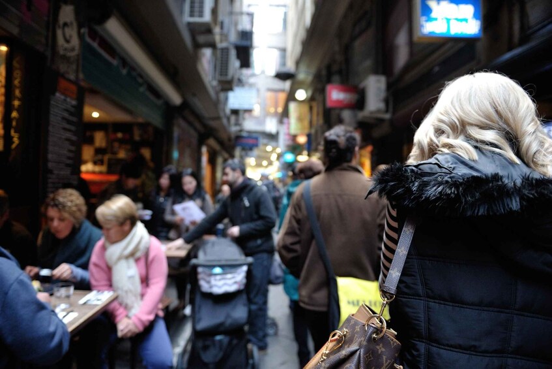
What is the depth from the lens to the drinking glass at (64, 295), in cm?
257.8
